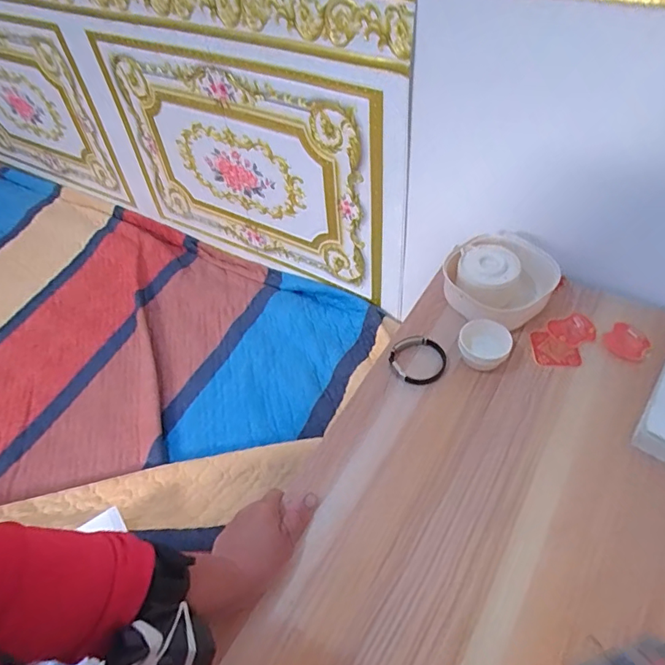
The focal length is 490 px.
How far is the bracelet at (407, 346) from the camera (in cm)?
60.4
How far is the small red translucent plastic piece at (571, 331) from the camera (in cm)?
62.5
